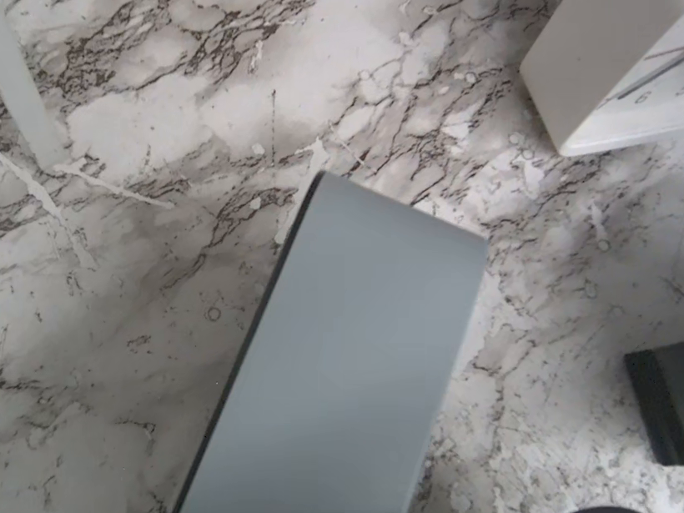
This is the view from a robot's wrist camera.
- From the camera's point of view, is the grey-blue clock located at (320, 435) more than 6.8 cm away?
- Yes
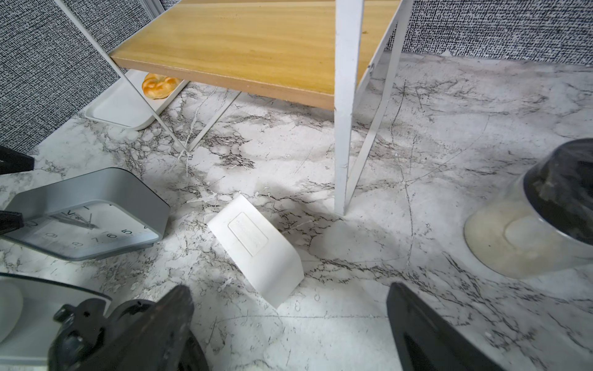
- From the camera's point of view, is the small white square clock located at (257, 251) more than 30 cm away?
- No
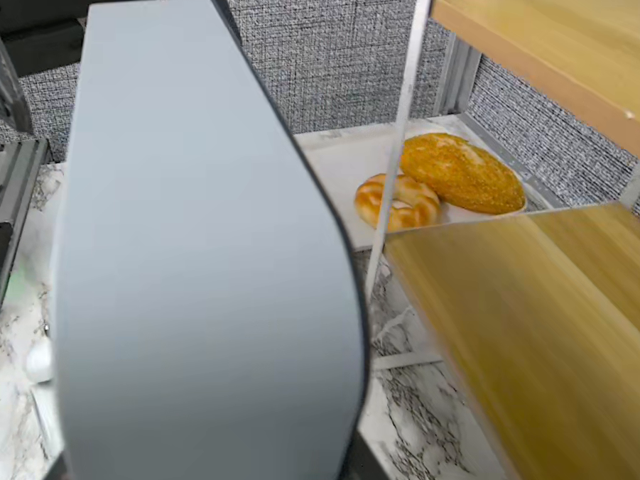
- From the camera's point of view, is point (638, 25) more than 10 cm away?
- Yes
